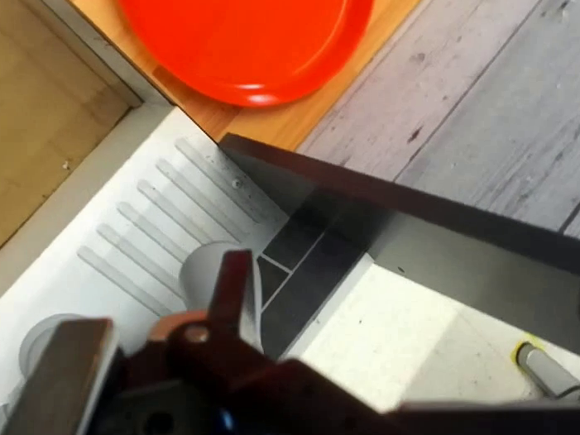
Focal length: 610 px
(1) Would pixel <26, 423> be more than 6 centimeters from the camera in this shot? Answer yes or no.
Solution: Yes
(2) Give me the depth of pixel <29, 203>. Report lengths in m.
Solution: 0.468 meters
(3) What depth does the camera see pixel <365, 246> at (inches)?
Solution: 13.6 inches
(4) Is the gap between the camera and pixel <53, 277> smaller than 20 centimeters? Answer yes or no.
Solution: No
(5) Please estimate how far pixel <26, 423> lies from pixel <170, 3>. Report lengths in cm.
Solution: 32.1 centimeters
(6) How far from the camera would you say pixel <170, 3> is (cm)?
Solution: 36.8 centimeters
